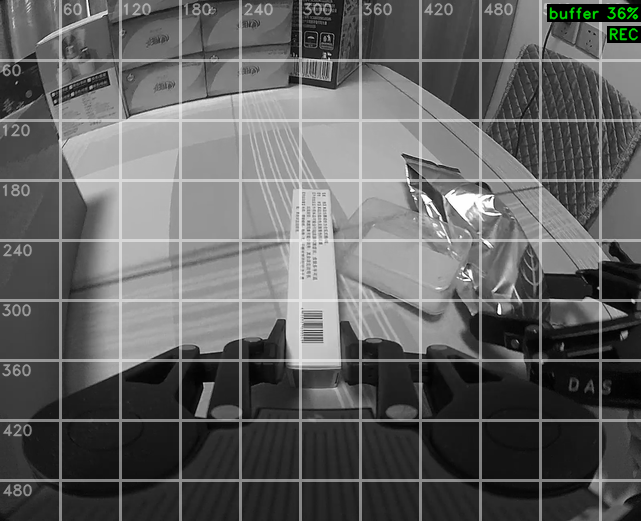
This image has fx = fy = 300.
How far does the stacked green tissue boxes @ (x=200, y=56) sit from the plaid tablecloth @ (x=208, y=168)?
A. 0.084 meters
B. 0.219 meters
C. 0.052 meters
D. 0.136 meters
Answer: B
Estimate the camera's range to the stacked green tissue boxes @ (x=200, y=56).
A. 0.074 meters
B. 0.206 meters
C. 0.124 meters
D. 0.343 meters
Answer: D
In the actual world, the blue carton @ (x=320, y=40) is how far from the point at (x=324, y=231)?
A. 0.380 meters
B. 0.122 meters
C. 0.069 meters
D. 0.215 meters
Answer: A
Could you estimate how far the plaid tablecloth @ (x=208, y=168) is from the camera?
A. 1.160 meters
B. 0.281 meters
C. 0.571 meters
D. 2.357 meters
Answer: B
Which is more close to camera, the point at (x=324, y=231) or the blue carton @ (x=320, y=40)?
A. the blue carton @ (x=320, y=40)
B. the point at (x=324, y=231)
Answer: B
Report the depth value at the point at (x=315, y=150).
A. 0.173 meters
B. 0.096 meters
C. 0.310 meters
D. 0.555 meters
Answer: C
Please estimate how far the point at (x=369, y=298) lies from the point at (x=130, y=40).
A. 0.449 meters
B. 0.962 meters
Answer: A
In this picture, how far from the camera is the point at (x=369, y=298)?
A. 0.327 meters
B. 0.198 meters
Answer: B
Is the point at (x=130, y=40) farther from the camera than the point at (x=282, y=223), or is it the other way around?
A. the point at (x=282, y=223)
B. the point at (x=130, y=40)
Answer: B
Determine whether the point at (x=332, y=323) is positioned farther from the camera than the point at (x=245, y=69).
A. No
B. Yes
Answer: A
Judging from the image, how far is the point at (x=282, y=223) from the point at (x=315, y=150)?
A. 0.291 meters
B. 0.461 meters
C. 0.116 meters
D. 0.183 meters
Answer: C
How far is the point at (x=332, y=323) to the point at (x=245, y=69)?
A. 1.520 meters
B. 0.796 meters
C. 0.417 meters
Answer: C
